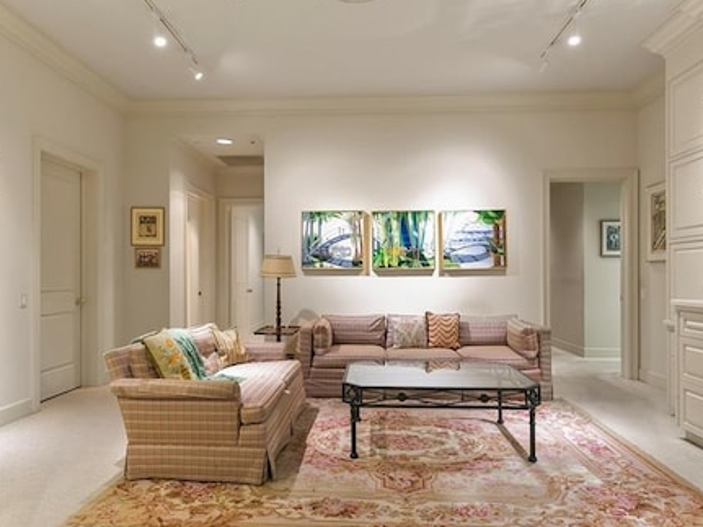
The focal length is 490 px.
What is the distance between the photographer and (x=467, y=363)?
13.2ft

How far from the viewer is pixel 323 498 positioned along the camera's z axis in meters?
2.47

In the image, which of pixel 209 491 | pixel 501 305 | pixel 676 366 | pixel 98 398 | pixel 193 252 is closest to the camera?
pixel 209 491

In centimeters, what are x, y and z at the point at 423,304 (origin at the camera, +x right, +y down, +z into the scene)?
(81, 47, 553)

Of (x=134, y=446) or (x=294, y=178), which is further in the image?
(x=294, y=178)

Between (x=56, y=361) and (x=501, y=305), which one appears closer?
(x=56, y=361)

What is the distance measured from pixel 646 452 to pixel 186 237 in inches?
214

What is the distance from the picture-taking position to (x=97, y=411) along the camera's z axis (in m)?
4.09

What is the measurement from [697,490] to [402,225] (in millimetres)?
3585

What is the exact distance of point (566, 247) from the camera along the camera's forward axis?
23.6 feet

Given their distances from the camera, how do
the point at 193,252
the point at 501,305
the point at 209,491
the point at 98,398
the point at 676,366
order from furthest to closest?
the point at 193,252, the point at 501,305, the point at 98,398, the point at 676,366, the point at 209,491

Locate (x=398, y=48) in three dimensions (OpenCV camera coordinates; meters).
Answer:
(0.41, -1.88, 4.33)

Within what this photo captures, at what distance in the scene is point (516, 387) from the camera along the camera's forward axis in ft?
9.90

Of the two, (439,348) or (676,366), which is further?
(439,348)

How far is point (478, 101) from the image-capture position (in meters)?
5.48

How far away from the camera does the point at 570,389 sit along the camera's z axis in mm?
4981

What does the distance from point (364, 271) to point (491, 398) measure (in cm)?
243

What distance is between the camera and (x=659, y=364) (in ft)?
16.3

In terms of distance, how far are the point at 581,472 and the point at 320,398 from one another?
2382mm

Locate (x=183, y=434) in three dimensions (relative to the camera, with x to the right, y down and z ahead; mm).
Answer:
(-927, 945, 2633)

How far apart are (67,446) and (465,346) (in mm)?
3590

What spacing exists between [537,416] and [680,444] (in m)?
0.97

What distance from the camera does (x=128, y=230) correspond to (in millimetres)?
5560
